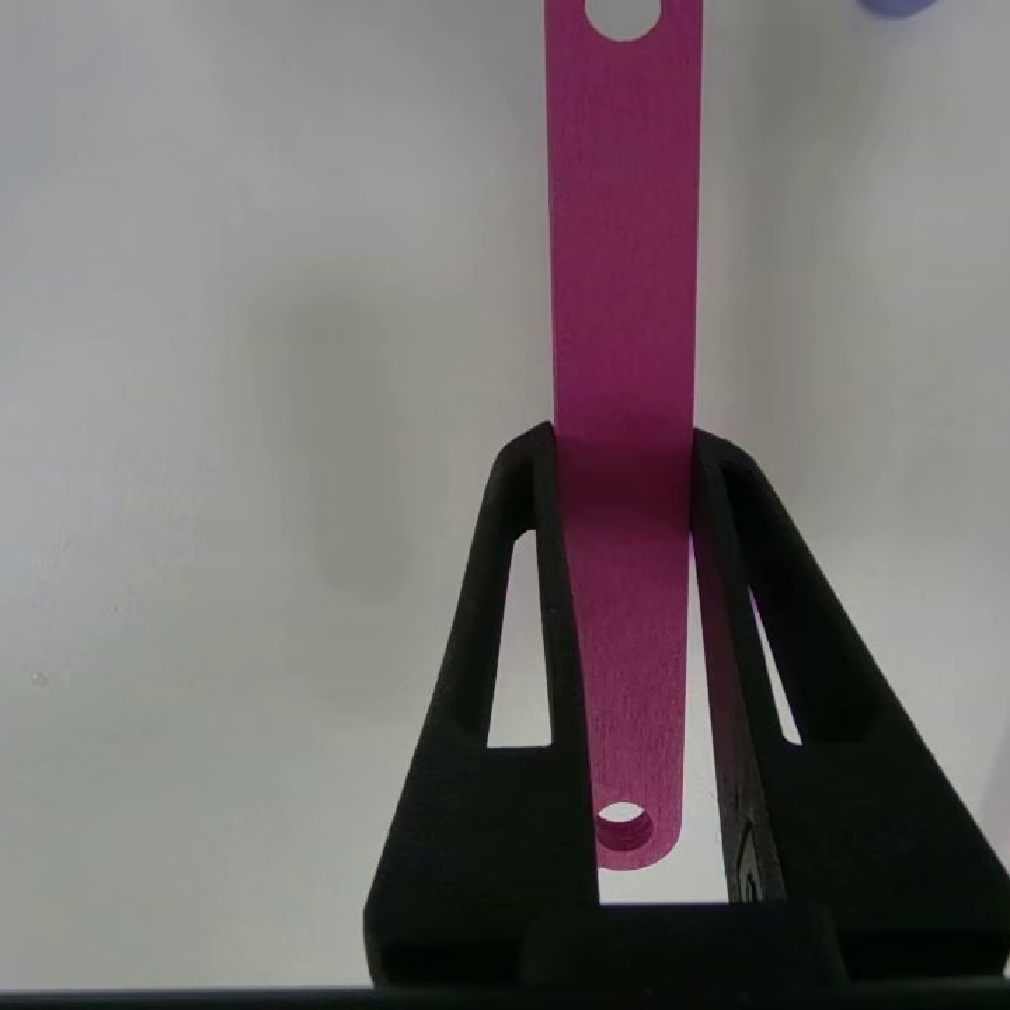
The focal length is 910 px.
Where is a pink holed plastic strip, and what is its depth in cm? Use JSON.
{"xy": [622, 86], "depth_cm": 10.5}
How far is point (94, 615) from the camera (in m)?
0.177
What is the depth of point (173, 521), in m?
0.174
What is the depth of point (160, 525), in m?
0.174
